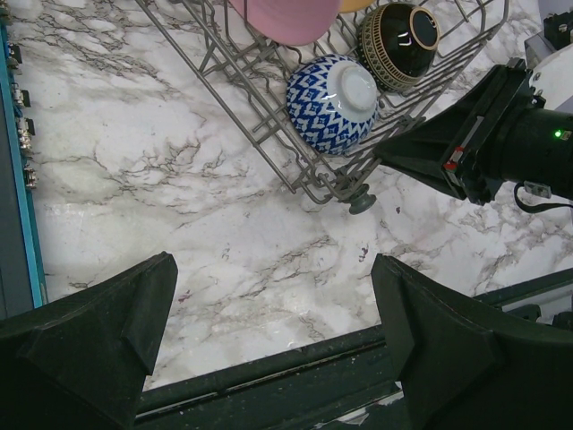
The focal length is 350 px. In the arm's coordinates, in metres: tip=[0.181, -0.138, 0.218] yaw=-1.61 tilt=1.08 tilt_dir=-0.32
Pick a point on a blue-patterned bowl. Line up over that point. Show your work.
Blue-patterned bowl: pixel (331, 93)
Going straight down, the gripper lands at: (182, 265)
Gap right in the image: about 0.132 m
Gap up in the image: about 0.176 m
Image right, in the arm's axes = (cos(yaw), sin(yaw)) = (cos(-1.61), sin(-1.61)) = (-0.039, -0.999)
Image up, in the arm's axes = (-sin(yaw), cos(yaw)) = (0.999, -0.039)
Move = gap right * image right + gap up * image up = 0.132 * (-0.039, -0.999) + 0.176 * (0.999, -0.039) = (0.171, -0.139) m
Goal = tip + move = (0.181, -0.138) + (0.171, -0.139) = (0.352, -0.277) m
Length of the move = sqrt(0.171^2 + (-0.139)^2) = 0.220 m
Lined up to begin with (within 0.02 m)? 0.220 >= 0.02, so no
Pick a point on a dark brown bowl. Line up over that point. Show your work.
Dark brown bowl: pixel (398, 33)
Going straight down, the gripper lands at: (182, 265)
Gap right in the image: about 0.226 m
Gap up in the image: about 0.273 m
Image right, in the arm's axes = (cos(yaw), sin(yaw)) = (cos(-1.61), sin(-1.61)) = (-0.039, -0.999)
Image up, in the arm's axes = (-sin(yaw), cos(yaw)) = (0.999, -0.039)
Move = gap right * image right + gap up * image up = 0.226 * (-0.039, -0.999) + 0.273 * (0.999, -0.039) = (0.264, -0.236) m
Goal = tip + move = (0.181, -0.138) + (0.264, -0.236) = (0.445, -0.374) m
Length of the move = sqrt(0.264^2 + (-0.236)^2) = 0.354 m
Lined up to begin with (within 0.02 m)? 0.354 >= 0.02, so no
